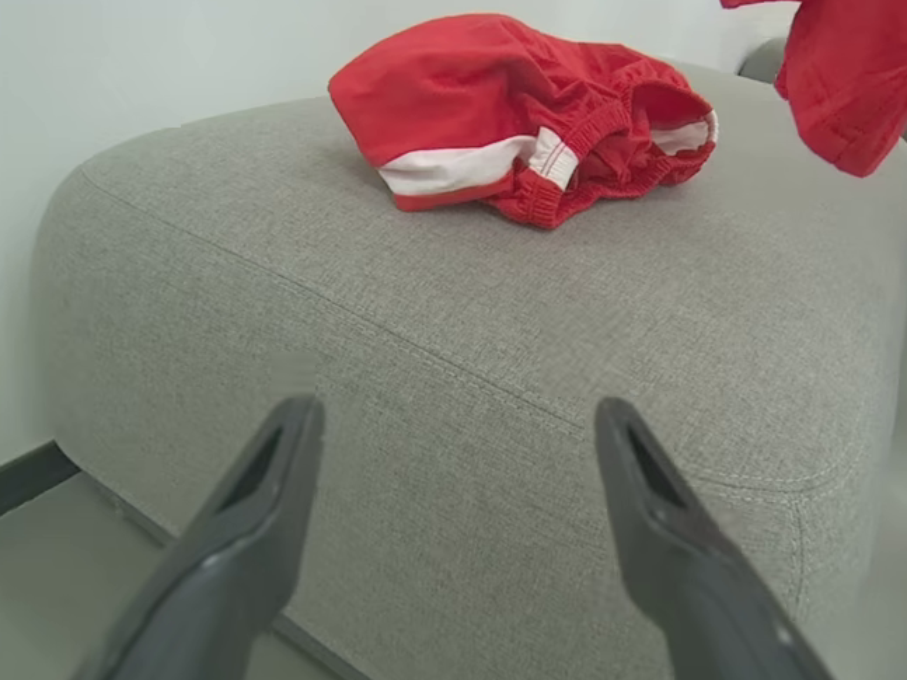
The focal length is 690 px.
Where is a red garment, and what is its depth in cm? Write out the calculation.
Position in the image: (509, 115)
Opposite edges: (508, 216), (532, 29)
Size in the image = √((532 − 508)² + (216 − 29)²) = 189 px
Physical size ≈ 11.6 cm
Depth = focal length × physical size ÷ size in the image = 690 × 11.6 ÷ 189 = 42.3 cm
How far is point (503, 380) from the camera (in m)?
0.324
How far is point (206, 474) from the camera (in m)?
0.427
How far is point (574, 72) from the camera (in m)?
0.407
